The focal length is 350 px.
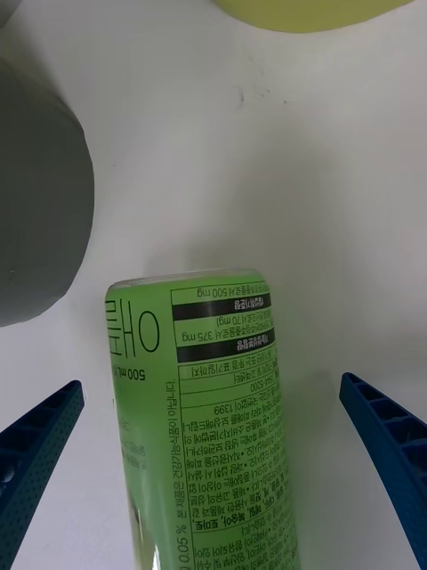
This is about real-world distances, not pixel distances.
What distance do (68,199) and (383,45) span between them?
0.158m

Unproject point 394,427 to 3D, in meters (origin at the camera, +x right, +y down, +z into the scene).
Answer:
(0.057, 0.045, 0.109)

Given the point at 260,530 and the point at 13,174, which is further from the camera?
the point at 13,174

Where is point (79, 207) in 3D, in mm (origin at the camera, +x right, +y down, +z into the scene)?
(-72, -42, 190)

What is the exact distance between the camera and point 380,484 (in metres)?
0.141

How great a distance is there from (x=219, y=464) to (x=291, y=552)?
1.88 inches

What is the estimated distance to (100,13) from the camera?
19.3cm

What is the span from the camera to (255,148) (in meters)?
0.159

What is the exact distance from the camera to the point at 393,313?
138 mm

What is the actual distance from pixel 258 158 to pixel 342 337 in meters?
0.087

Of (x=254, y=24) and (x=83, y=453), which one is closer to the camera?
(x=254, y=24)

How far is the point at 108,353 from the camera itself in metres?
0.199

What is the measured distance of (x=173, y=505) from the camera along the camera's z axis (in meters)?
0.108

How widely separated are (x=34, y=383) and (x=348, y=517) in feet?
0.637

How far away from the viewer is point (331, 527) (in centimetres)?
15.0

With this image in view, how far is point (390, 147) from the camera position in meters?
0.136

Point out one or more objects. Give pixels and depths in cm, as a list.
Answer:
- bottle (208, 419): 10.7 cm
- gray bin (39, 215): 16.7 cm
